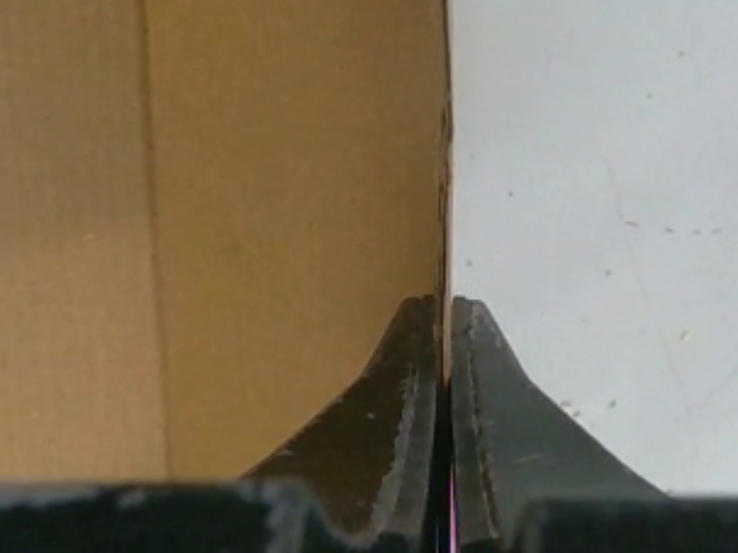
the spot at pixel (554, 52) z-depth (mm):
299
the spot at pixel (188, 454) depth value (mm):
243
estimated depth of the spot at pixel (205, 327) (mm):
229
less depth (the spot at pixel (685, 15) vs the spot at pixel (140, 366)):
spot at pixel (140, 366)
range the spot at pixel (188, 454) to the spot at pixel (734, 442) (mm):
257
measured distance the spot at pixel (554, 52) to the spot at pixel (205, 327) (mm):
147
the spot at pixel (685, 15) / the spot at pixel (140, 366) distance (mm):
217
